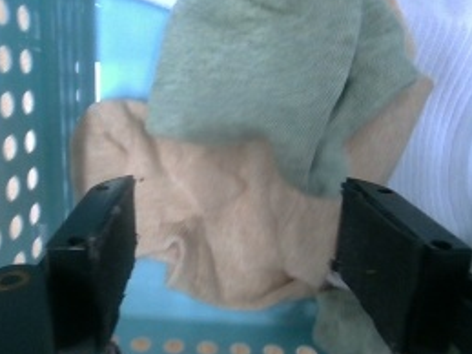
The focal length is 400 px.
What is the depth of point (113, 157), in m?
0.169
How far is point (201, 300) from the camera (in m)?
0.186
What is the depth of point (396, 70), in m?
0.140
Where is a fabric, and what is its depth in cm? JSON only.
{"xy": [285, 39], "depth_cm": 14.2}
